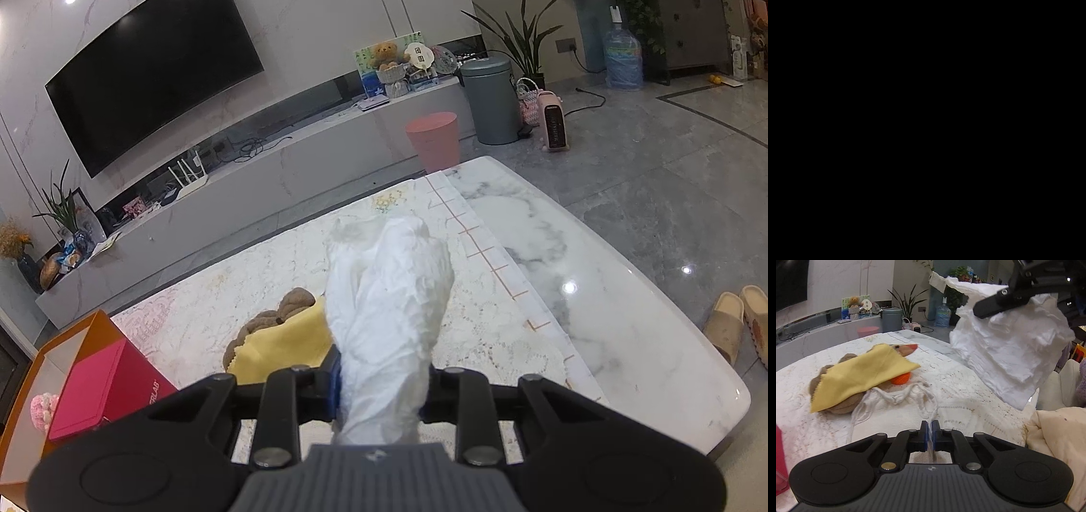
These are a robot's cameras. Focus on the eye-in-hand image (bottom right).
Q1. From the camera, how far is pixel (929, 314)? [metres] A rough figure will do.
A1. Pixel (929, 314) sits about 2.3 m away.

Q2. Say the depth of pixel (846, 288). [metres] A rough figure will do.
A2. Its depth is about 1.2 m.

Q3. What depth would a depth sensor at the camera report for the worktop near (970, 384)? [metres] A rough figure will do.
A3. About 0.3 m.

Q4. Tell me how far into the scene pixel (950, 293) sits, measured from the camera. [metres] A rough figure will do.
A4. Maybe 2.2 m.

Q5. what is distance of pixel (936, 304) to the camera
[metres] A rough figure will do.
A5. I'd estimate 2.3 m.

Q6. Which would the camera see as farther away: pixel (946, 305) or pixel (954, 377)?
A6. Pixel (946, 305), I'd say.

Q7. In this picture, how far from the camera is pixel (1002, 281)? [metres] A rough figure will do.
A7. I'd say 3.4 m.

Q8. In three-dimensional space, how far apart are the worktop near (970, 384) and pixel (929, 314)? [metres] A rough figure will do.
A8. 2.5 m or so.

